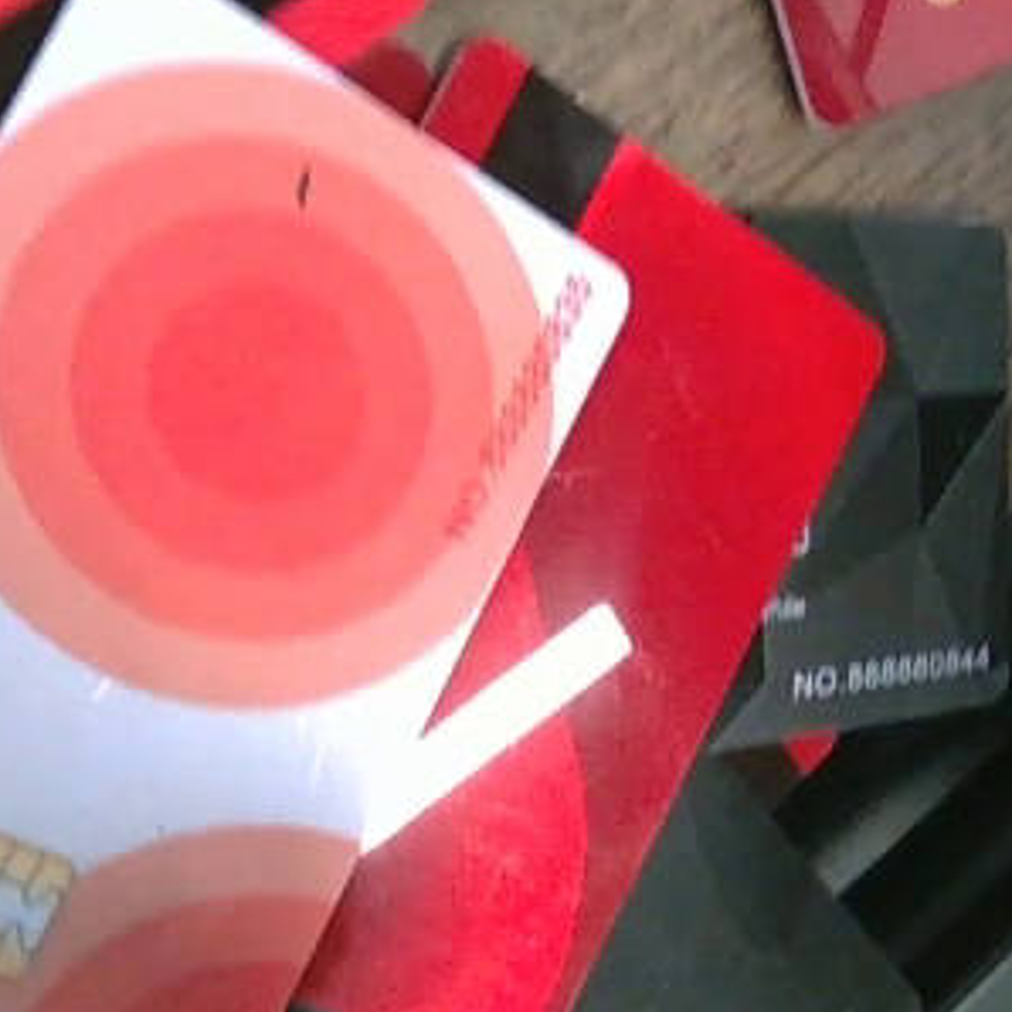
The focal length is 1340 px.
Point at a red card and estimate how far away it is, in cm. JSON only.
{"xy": [466, 932], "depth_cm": 12.9}
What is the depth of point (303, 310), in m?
0.11
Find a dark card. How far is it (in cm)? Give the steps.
Pixel: (881, 633)
Endpoints: (860, 725), (884, 216)
Apparent size = √((884 − 860)² + (725 − 216)²) = 510 px
Actual size ≈ 5.4 cm
Distance from the camera = focal length × actual size / apparent size = 1340 × 5.4 / 510 = 14.2 cm
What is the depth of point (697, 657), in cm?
13.6
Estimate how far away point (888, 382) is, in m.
0.14
